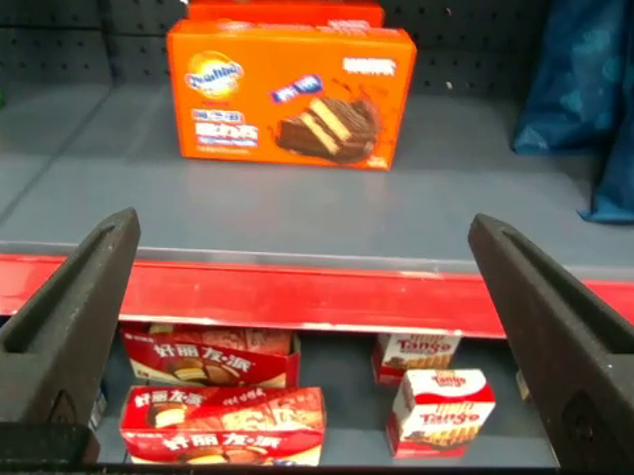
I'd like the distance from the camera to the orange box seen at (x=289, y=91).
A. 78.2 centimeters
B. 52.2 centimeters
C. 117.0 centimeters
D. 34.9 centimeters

D.

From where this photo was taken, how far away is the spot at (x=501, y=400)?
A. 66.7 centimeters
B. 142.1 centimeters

A.

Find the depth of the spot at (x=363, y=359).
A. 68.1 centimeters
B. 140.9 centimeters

A.

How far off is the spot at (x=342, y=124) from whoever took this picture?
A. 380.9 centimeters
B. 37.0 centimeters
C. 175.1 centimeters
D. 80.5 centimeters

B.

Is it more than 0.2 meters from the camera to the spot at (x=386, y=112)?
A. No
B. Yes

B.

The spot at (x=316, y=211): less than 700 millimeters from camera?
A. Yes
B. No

A.

